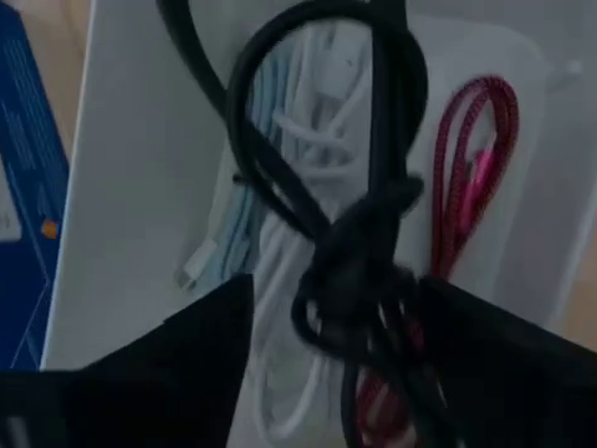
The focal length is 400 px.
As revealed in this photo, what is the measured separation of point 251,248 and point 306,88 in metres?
0.069

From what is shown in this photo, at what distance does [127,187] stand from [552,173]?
6.12 inches

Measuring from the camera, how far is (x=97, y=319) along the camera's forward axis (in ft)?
0.436

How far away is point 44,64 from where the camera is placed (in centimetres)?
20.3

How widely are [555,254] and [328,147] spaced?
9.8cm

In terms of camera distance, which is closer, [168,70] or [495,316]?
[495,316]

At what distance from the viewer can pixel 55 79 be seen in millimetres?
202

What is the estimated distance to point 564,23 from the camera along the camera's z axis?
148 millimetres

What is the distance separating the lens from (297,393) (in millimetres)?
174

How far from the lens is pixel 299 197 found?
0.374ft

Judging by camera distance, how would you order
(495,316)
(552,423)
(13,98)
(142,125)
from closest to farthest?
(552,423), (495,316), (142,125), (13,98)

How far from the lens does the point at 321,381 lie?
0.170 metres

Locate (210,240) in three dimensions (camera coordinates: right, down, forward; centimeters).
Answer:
(-3.9, 0.7, 18.1)

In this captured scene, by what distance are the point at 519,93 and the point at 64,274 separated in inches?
6.64

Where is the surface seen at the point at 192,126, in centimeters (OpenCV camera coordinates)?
(-4.1, -3.8, 15.8)

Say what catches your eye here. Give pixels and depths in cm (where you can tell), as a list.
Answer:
- white tray (144, 187): 14.2 cm
- white cable (305, 123)
- black cable (387, 125)

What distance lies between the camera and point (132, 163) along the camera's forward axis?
133mm

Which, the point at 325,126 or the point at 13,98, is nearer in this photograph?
the point at 325,126
